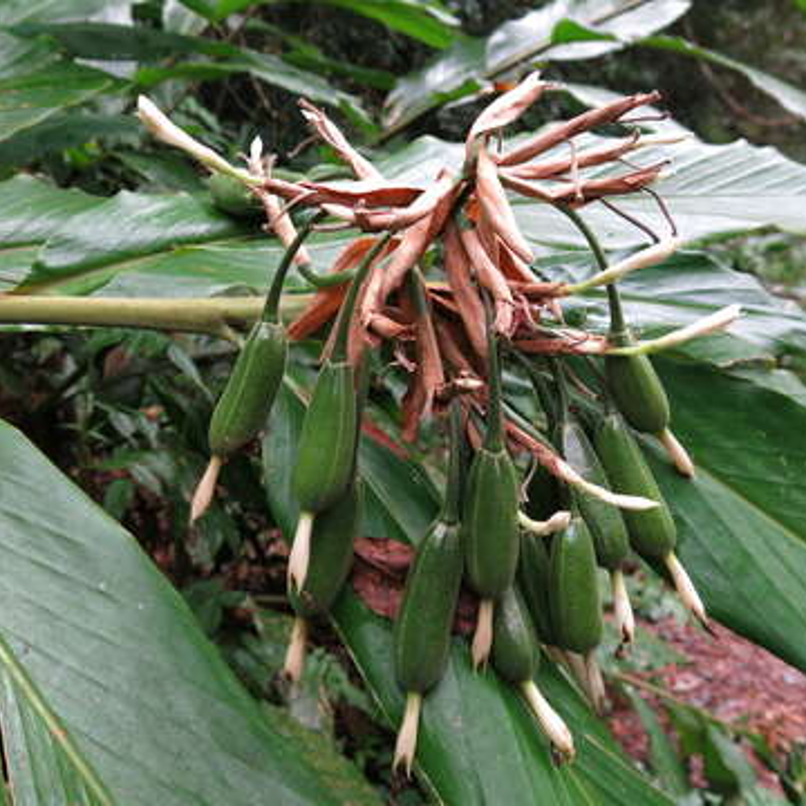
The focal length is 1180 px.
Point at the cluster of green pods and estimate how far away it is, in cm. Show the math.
Pixel: (478, 516)
Endpoints: (213, 413), (701, 610)
Apparent span = √((701 − 213)² + (610 − 413)²) = 526 px
Actual span ≈ 12.1 cm
Distance from the camera = focal length × actual span / apparent span = 1180 × 12.1 / 526 = 27.1 cm
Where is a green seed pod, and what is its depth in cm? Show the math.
Pixel: (428, 601)
Endpoints: (401, 766), (460, 408)
Apparent span = √((460 − 401)² + (766 − 408)²) = 363 px
Actual span ≈ 8.2 cm
Distance from the camera = focal length × actual span / apparent span = 1180 × 8.2 / 363 = 26.7 cm
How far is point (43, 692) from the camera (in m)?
0.274
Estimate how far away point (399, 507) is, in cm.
32.4
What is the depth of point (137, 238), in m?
0.371
